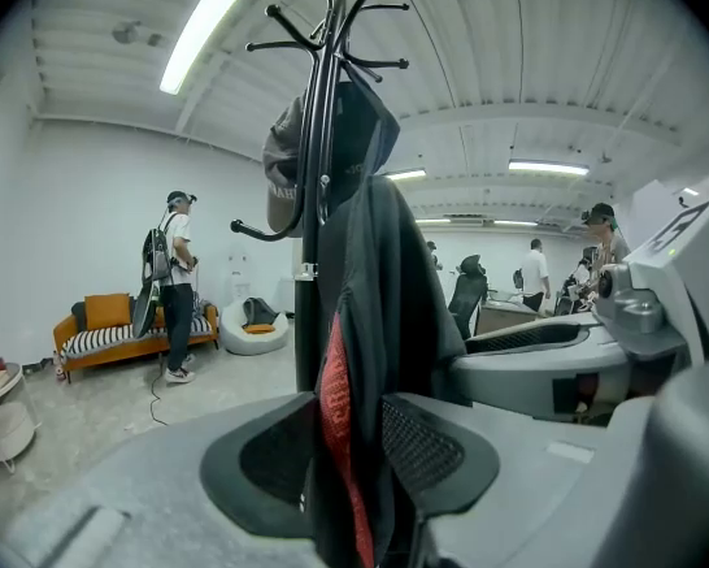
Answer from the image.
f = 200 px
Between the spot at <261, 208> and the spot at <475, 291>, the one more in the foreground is the spot at <475, 291>.
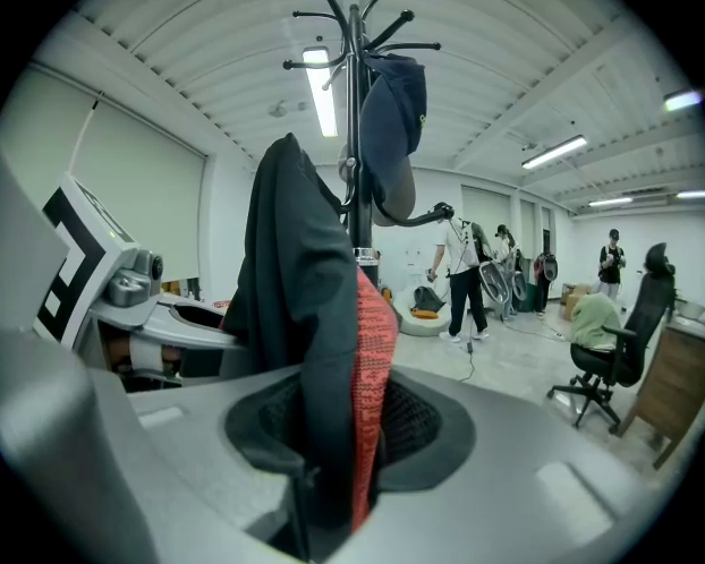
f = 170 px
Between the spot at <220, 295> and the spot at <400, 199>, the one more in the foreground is the spot at <400, 199>.
